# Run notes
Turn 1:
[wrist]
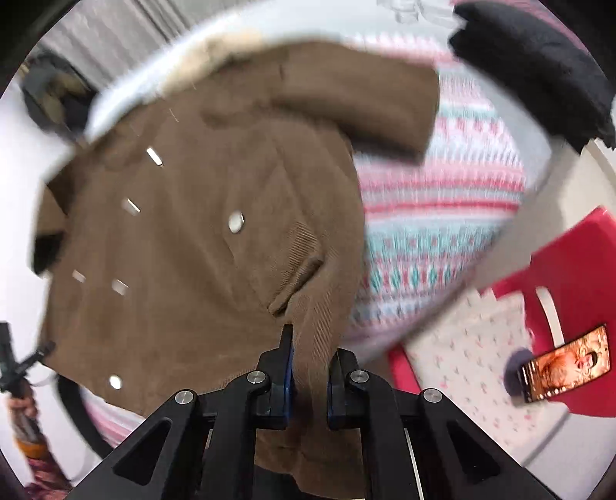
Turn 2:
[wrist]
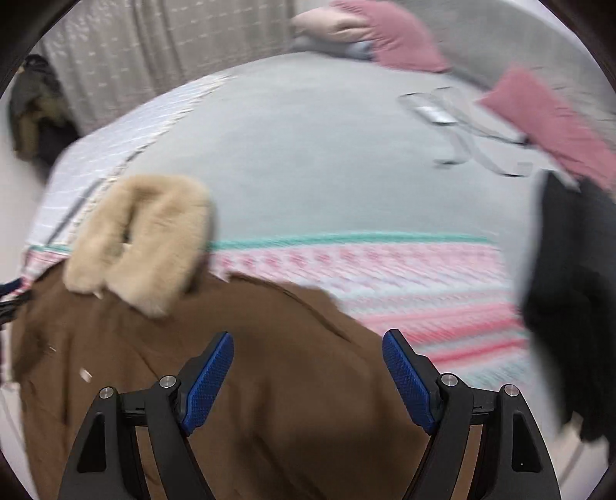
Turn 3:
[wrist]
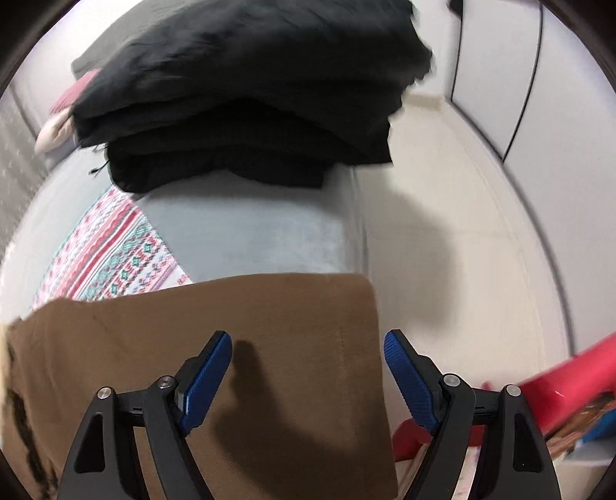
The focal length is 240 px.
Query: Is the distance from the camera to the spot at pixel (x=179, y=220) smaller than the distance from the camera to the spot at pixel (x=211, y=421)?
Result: No.
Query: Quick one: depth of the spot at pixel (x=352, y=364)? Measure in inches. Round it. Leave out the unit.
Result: 5
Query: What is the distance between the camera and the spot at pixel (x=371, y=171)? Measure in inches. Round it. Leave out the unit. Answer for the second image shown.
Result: 14
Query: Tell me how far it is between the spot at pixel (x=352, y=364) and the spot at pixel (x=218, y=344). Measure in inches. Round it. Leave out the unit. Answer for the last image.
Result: 3
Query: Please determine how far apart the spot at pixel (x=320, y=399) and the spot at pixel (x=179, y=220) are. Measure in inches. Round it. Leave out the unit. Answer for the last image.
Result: 7
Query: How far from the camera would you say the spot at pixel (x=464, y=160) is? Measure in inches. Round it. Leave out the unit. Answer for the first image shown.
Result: 9
